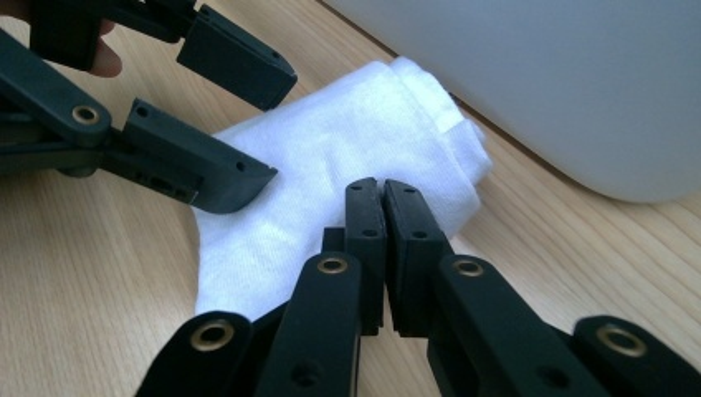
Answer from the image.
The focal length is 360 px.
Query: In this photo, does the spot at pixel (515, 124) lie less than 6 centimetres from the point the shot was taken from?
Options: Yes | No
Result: No
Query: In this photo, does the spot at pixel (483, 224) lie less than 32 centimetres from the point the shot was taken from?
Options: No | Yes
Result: Yes
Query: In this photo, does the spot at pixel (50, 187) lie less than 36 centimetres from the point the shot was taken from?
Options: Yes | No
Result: Yes
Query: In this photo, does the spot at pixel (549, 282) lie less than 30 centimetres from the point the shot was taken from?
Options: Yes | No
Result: Yes
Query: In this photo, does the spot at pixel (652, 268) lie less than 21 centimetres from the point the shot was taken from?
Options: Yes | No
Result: Yes
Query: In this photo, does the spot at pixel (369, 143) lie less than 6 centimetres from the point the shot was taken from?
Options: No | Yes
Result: No
